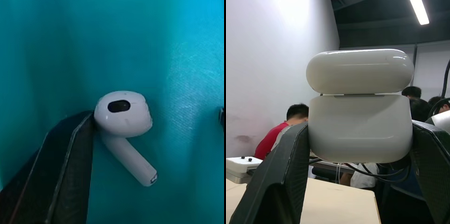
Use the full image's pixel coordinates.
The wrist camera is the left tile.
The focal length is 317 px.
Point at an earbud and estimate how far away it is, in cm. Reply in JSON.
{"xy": [124, 122], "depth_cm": 9.1}
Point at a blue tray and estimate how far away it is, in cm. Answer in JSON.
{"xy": [33, 48], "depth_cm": 9.8}
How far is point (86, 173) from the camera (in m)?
0.09
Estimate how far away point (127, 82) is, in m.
0.10
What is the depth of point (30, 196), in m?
0.06
